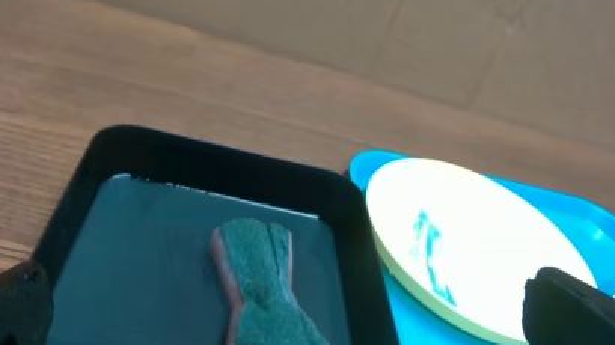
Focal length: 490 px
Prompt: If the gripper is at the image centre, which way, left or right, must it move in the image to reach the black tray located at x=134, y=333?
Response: left

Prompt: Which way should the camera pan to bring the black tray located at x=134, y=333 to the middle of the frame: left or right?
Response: left

